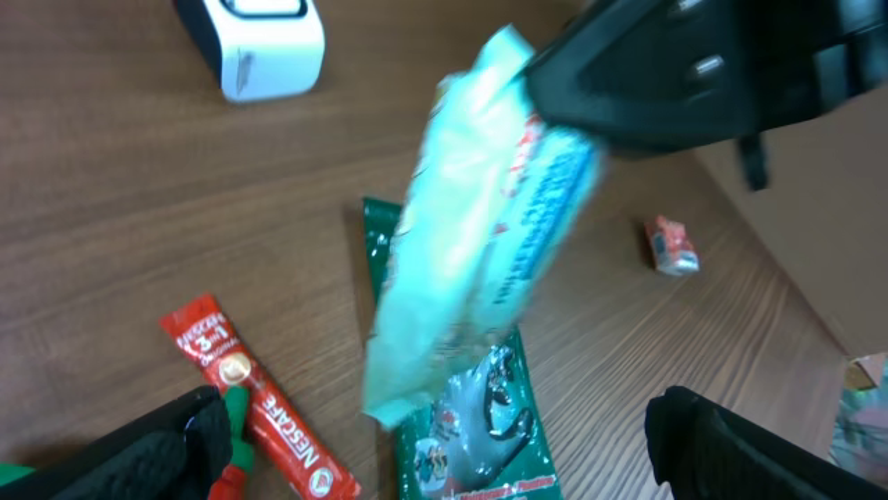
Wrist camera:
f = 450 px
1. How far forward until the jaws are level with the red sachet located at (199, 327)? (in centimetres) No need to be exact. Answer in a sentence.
To be level with the red sachet located at (199, 327), the gripper must still advance 15 centimetres.
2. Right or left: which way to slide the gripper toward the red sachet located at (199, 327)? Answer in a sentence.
The side of the gripper that the red sachet located at (199, 327) is on is the left.
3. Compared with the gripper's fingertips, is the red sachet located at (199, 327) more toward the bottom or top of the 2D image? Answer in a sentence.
The red sachet located at (199, 327) is nearer the top of the 2D image than the gripper's fingertips.
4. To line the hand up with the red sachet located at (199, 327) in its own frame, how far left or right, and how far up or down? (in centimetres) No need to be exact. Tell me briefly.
You'd move 15 centimetres to the left and 8 centimetres down.
